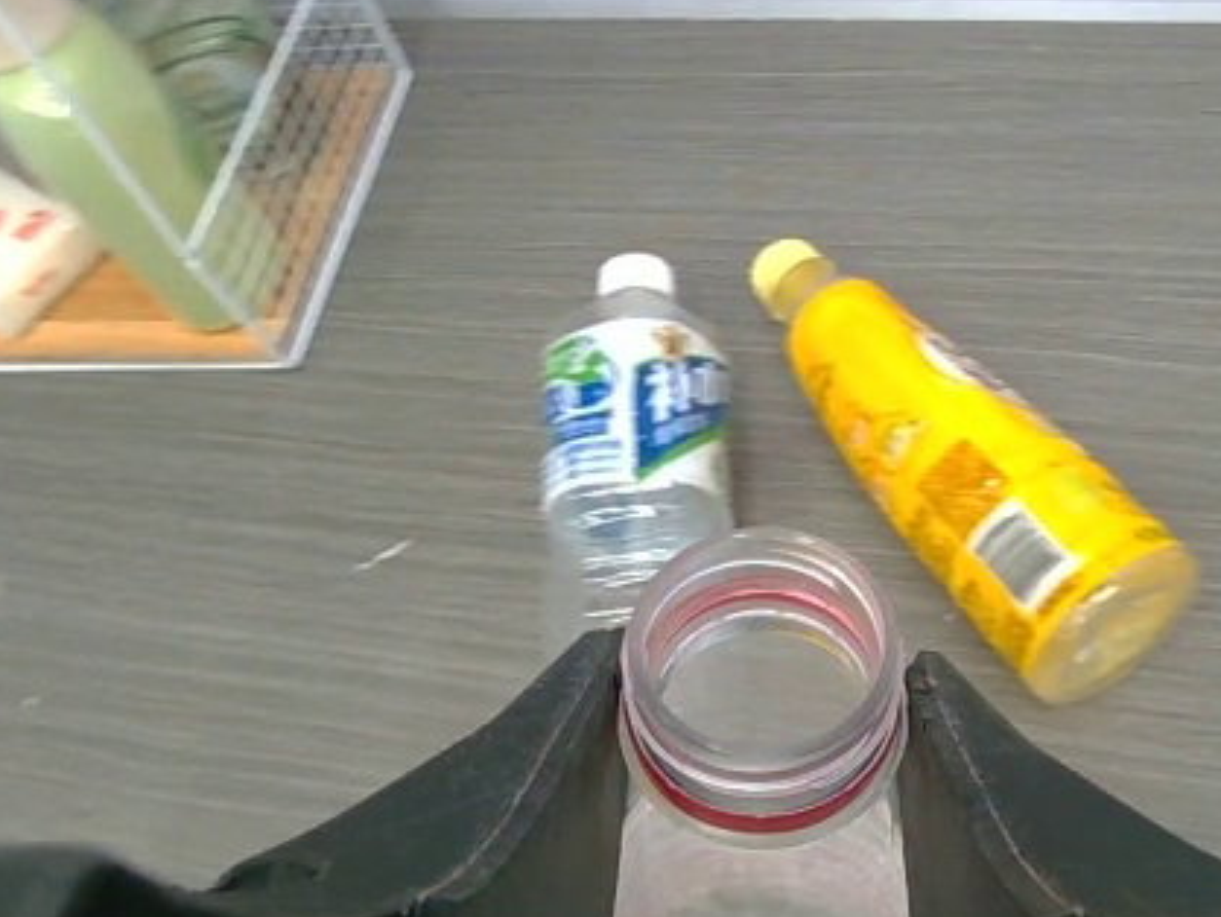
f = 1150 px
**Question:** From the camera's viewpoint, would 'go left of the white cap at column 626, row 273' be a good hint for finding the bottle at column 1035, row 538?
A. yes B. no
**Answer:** B. no

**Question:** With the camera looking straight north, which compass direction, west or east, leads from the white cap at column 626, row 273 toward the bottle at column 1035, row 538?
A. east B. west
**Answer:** A. east

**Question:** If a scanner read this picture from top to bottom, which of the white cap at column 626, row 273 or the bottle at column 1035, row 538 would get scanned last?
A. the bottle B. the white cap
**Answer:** A. the bottle

